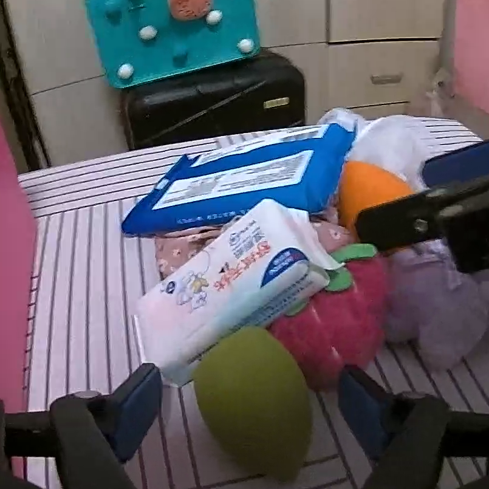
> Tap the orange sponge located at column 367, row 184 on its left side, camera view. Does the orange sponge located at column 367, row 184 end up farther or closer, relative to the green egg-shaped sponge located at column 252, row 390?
Farther
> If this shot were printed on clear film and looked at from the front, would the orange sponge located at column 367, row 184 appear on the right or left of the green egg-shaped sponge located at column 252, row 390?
Right
